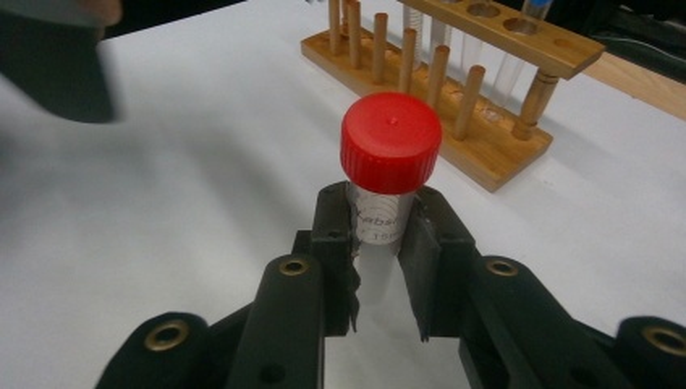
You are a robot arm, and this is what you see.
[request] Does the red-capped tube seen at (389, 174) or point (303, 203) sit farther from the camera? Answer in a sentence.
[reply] The farther one is point (303, 203).
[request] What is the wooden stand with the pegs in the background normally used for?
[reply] It is normally used to hold test tubes upright and to dry them on the pegs.
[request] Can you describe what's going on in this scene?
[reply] A dark gripper is holding a small clear tube with a red screw cap above a white surface. Behind it stands a wooden rack with upright pegs and some clear glass tubes. A blurry dark object pokes in at the upper left.
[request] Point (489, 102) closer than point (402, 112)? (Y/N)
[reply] N
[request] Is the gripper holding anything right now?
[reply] Yes, it is gripping a small clear tube with a red cap.
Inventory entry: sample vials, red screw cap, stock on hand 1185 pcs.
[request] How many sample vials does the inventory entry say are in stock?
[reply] 1185 pcs
